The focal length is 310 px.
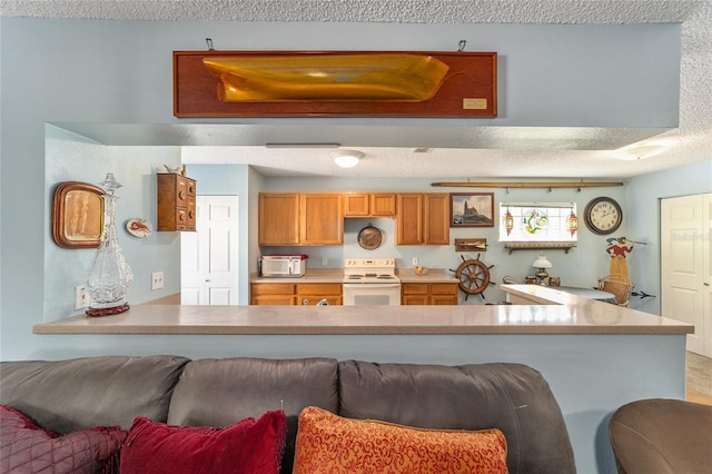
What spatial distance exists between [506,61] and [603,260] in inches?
189

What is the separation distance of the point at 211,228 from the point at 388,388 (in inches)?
141

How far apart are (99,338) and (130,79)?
3.85 ft

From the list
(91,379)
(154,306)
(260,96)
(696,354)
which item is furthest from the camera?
(696,354)

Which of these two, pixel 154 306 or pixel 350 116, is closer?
pixel 350 116

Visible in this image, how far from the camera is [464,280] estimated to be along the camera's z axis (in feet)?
15.4

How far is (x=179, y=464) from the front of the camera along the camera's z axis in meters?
0.84

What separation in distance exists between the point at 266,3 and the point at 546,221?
4979mm

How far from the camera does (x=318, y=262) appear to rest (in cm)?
477

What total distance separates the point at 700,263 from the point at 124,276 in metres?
5.78

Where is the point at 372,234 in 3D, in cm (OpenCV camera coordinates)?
(24, -4, 470)

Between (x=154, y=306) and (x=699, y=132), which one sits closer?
(x=154, y=306)

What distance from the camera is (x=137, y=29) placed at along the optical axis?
4.54ft

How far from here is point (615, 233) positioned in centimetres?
480

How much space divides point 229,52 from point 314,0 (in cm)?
42

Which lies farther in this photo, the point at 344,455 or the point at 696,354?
the point at 696,354

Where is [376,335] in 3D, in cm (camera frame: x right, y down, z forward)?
(9, 45, 140)

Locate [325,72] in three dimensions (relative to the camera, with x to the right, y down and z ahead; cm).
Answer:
(-13, -69, 131)

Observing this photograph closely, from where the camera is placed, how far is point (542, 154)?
346cm

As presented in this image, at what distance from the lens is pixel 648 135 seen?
146 centimetres

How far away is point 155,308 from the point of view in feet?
5.48

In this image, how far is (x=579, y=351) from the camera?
4.59ft

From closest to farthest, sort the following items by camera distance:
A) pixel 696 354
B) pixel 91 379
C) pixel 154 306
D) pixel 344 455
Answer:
pixel 344 455
pixel 91 379
pixel 154 306
pixel 696 354
